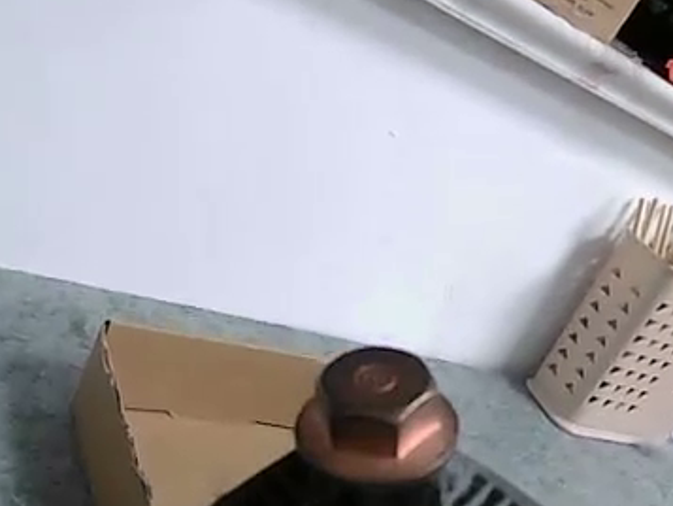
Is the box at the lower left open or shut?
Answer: Open
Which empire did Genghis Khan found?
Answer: The Mongol Empire
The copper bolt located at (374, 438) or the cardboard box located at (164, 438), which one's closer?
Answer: the copper bolt
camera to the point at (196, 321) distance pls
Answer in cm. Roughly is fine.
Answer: roughly 54 centimetres
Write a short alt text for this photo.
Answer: A copper-coloured hex bolt is seen close up in front of an open cardboard box and a perforated holder on a grey-green counter.
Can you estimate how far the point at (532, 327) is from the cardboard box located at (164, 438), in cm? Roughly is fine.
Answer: roughly 36 centimetres
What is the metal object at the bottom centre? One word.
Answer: Bolt
